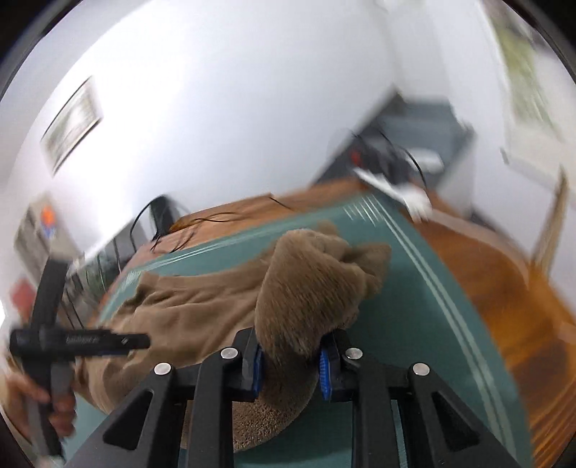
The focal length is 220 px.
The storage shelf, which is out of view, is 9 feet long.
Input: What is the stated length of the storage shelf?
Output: 9 feet
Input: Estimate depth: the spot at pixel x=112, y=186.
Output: 6.0 ft
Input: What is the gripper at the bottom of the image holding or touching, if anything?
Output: A brown cloth
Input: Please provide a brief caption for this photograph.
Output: Robot gripper handling fabric on a table
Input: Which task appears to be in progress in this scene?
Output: Manipulating or folding a cloth
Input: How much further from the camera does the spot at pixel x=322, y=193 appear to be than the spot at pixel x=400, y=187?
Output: 0.6 ft
